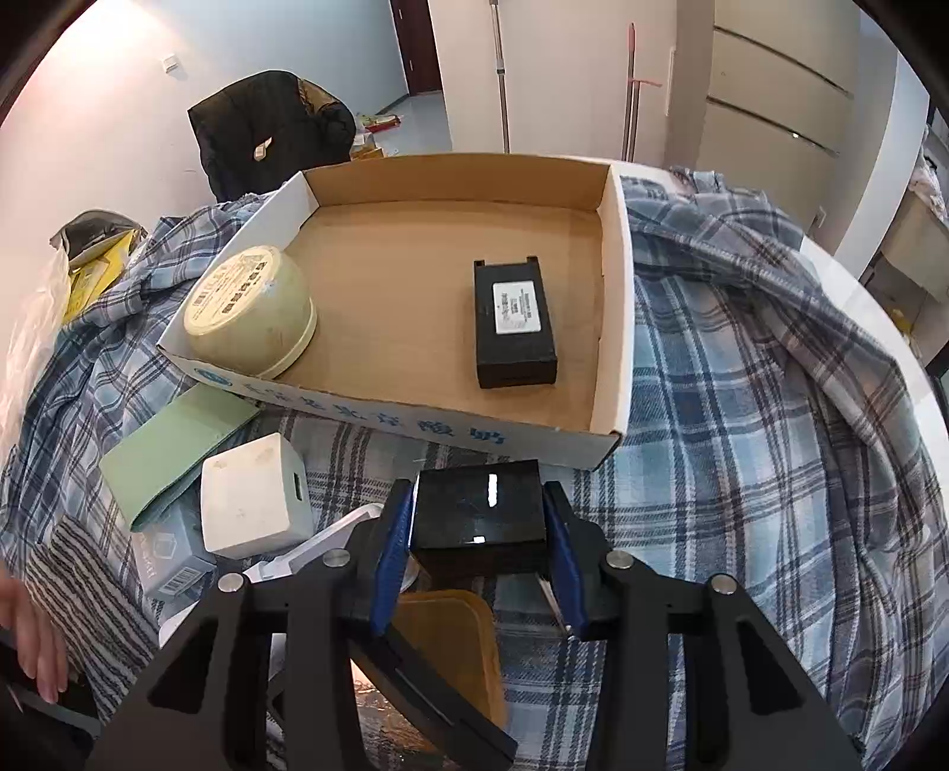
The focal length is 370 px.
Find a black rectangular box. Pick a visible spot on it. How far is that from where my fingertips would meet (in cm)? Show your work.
Where the fingertips would meet: pixel (476, 496), depth ≈ 12.9 cm
Black rectangular box: pixel (512, 319), depth ≈ 15.8 cm
Forward = object depth - fingertip depth = 15.8 - 12.9 = 2.9 cm
Right of the fingertips ≈ 1.6 cm
Down from the fingertips ≈ -7.0 cm
Straight-line distance = √(forward² + right² + down²) = √(2.9² + 1.6² + (-7.0)²) = 7.7 cm
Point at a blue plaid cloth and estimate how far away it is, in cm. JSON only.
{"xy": [772, 461], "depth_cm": 12.5}
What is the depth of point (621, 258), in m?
0.14
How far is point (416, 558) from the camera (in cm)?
10.2
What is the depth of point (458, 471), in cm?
11.3
